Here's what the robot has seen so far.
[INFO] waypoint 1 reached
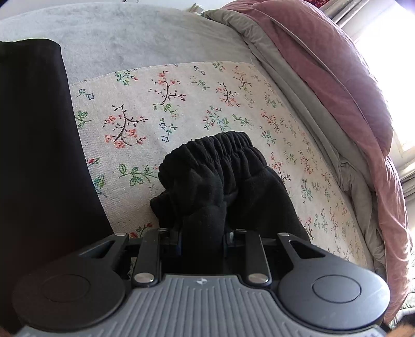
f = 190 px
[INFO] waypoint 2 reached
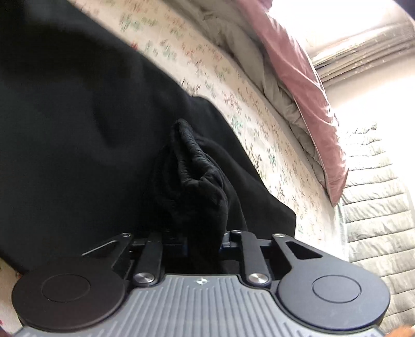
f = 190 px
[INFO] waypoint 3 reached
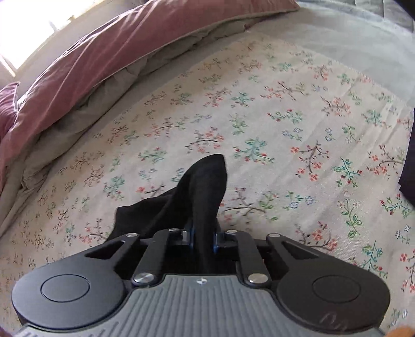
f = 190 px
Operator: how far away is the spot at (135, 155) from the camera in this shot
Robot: ~303 millimetres.
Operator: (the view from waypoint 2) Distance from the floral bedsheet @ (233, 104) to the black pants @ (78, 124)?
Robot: ~311 millimetres.
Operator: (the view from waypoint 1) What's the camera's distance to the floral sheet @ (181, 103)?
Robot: ~246 millimetres.
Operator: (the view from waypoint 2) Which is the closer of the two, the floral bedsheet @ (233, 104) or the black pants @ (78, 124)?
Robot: The black pants.
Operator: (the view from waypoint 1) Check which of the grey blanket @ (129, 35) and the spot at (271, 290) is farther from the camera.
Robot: The grey blanket @ (129, 35).
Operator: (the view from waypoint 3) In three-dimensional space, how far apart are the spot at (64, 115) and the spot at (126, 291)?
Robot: ~496 millimetres.
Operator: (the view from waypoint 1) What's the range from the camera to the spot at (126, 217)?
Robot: ~155 millimetres.
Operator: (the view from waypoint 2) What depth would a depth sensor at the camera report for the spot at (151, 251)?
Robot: ~79 millimetres.
